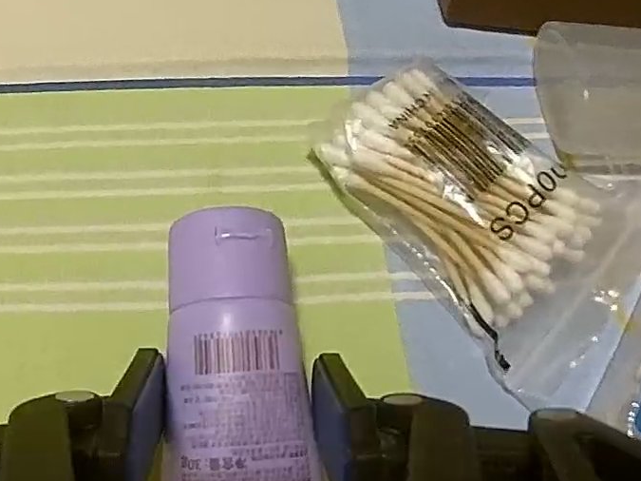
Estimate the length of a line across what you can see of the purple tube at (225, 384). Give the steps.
Actual size ≈ 2.8 cm
Opposite edges: (167, 384), (305, 384)
Size in pixels = 305 − 167 = 138 px
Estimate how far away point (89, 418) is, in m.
0.106
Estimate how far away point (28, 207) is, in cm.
19.4
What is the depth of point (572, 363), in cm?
17.6
